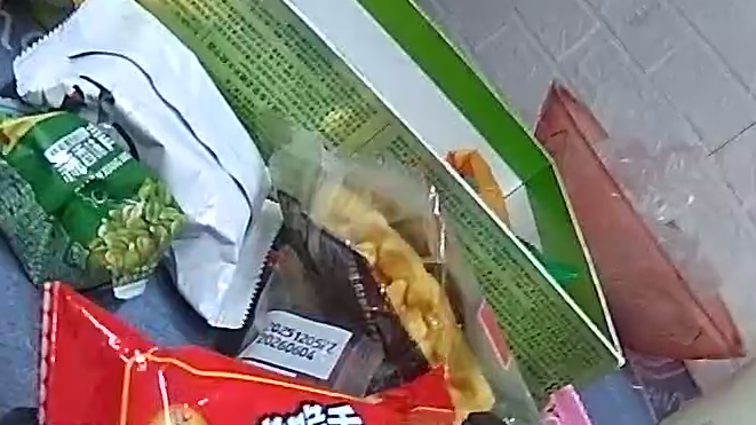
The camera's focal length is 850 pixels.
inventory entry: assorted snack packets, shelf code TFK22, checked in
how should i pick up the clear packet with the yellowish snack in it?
gently by the edge, without crushing it
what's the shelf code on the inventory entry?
TFK22
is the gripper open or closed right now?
can't tell, the gripper's jaws aren't clearly visible in this view.
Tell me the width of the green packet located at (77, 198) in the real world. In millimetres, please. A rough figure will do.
Approximately 38 millimetres
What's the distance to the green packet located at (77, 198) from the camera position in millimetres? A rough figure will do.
Approximately 195 millimetres
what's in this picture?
a jumble of snack packets, including green, white, red and clear ones, lies next to an open green box, with a reddish bin-like object and pale tiles to the right.
